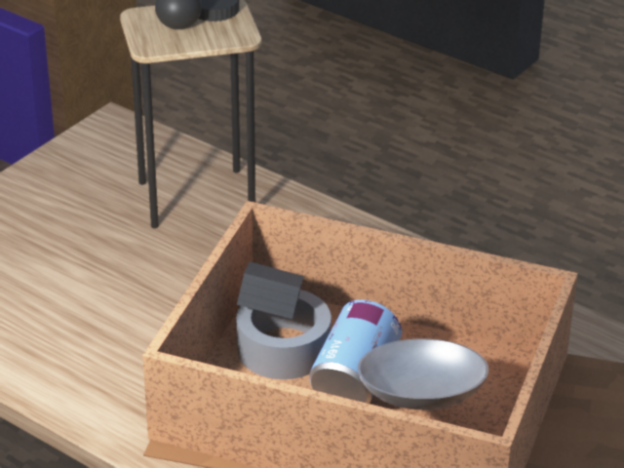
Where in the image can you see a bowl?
[422,372]

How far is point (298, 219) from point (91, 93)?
1.465 meters

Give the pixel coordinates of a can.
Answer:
(350, 346)

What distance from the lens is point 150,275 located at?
2.156 meters

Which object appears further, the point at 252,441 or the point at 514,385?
the point at 514,385

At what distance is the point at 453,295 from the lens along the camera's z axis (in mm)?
2034

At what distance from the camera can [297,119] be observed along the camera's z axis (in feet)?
11.963

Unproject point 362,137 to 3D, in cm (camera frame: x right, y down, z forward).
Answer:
(10.3, -19.7, 359.2)

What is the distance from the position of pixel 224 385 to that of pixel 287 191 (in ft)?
1.709

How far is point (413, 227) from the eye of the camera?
3.345m

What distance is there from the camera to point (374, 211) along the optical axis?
3.387 meters

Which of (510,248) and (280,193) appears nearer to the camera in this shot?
(280,193)

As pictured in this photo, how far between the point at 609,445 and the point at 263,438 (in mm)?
383

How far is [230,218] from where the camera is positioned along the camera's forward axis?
2.252 meters

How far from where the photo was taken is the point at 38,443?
2.859m

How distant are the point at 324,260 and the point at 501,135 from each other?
1597 millimetres

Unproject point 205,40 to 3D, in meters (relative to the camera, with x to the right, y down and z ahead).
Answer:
(-0.129, -0.233, 2.109)

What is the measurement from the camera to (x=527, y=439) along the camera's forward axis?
6.102ft

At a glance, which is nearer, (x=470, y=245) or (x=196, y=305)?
(x=196, y=305)
